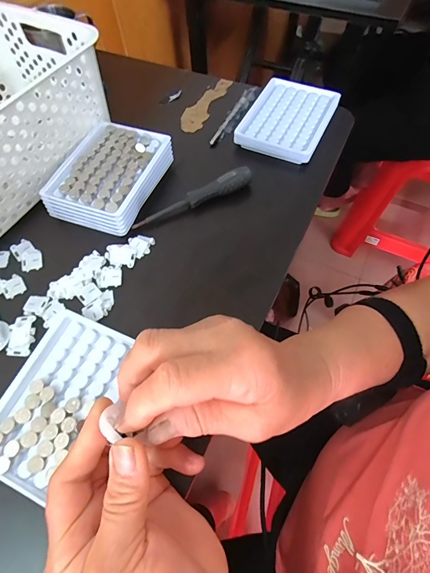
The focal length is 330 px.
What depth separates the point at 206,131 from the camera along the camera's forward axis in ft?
1.434

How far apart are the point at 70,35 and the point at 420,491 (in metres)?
0.528

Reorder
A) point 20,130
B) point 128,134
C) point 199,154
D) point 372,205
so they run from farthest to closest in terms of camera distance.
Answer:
point 372,205
point 199,154
point 128,134
point 20,130

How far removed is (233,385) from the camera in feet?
0.565

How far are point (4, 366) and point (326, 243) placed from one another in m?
1.162

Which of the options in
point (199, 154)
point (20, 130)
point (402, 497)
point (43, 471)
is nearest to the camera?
point (402, 497)

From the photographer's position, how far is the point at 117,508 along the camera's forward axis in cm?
16.8

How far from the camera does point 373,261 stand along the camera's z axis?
120.1 centimetres

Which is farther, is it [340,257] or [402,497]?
[340,257]

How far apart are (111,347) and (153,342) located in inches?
4.55

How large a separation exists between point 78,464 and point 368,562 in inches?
7.53

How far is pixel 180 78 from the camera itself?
19.78 inches

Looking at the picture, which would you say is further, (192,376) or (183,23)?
(183,23)

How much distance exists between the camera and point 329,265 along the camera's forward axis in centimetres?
124.7

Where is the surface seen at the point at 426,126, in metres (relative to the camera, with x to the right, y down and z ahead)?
(0.504, -0.382, 0.779)

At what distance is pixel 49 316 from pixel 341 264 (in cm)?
113.2

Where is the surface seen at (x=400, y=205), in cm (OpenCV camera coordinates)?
(77.4, -34.0, 136.6)

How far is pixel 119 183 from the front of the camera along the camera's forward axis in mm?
347

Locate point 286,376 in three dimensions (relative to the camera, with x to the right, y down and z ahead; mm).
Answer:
(40, 50, 182)

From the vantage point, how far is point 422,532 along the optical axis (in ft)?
0.624

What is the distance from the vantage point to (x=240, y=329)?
7.27 inches

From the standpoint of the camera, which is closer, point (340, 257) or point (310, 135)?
point (310, 135)
